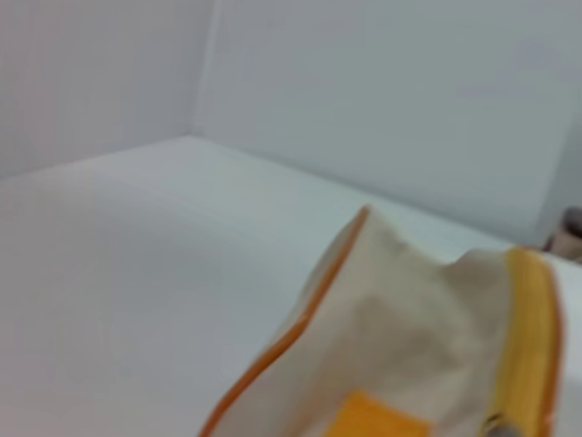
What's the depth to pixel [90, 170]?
Somewhere near 686 mm.
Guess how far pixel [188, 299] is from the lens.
490 mm from the camera.
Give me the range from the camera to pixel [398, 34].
807 mm.
